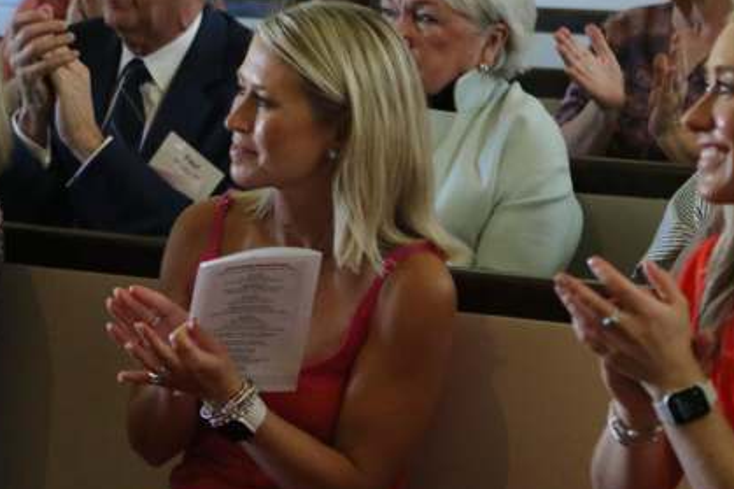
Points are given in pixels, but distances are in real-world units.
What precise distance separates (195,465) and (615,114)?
7.23ft

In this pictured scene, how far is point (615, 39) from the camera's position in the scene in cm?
787

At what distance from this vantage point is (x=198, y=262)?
5.26 m

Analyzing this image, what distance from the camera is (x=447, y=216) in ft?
21.3

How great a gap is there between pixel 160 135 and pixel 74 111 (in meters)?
0.23

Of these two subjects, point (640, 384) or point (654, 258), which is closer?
point (640, 384)

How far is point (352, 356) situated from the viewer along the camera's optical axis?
5.00 meters

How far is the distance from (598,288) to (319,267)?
0.33m

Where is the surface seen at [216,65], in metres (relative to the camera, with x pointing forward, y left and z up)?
(7.01, 0.25, 0.30)

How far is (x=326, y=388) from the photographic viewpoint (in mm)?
4988

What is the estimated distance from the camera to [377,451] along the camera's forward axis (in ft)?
16.0

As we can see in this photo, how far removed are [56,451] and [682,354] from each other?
2.04m

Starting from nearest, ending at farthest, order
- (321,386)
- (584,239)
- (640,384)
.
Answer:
(640,384) → (321,386) → (584,239)

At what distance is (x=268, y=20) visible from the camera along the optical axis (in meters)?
5.22

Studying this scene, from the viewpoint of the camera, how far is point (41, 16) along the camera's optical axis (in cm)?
673

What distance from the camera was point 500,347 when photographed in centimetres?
513

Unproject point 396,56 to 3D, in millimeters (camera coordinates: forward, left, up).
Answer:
(5104, -37, 230)

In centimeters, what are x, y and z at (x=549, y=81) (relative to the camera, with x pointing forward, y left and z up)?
(817, -36, 32)

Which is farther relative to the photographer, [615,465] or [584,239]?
[584,239]

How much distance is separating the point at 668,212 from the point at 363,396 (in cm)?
107

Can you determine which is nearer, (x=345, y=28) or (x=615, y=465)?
(x=615, y=465)

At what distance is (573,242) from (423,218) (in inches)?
45.7

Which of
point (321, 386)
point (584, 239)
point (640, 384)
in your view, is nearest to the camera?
point (640, 384)
